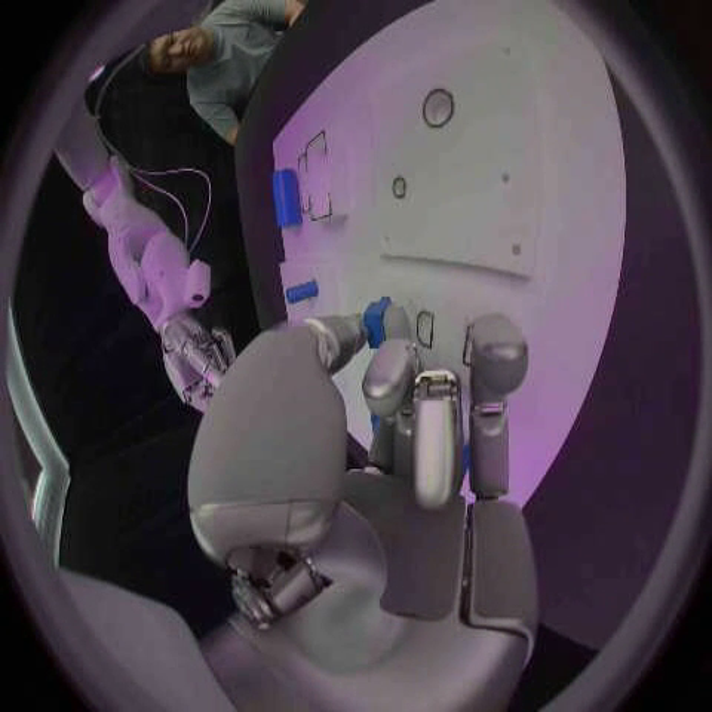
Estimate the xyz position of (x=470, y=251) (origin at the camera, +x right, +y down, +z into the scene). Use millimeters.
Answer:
(65, -49, 101)

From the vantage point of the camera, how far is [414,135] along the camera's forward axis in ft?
0.320

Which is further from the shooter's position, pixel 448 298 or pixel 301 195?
pixel 301 195

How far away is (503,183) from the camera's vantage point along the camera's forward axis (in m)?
0.074

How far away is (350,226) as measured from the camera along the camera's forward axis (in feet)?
0.566

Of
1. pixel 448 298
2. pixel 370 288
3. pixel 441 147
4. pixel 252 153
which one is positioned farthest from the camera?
pixel 252 153

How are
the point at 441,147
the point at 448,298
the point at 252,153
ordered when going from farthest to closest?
the point at 252,153 → the point at 448,298 → the point at 441,147

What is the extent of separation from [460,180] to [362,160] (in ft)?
0.281

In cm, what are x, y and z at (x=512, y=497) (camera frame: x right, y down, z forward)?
(12.8, 9.5, 12.4)

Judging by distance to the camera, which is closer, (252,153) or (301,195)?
(301,195)

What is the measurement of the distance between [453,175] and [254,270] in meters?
0.477

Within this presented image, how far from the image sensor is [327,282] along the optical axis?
0.223 meters

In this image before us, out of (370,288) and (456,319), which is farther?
(370,288)

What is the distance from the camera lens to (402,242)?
13.4 centimetres

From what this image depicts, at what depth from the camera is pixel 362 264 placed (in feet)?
0.580

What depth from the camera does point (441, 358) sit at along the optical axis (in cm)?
14.2

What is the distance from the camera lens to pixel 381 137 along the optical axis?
4.47 inches

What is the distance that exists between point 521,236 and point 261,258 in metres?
0.438

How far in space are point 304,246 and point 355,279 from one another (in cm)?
9.8

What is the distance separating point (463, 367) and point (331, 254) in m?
0.157

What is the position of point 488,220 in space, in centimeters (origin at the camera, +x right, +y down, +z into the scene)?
(7.1, -6.0, 8.7)

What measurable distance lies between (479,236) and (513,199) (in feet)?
0.086

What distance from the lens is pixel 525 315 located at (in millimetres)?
92
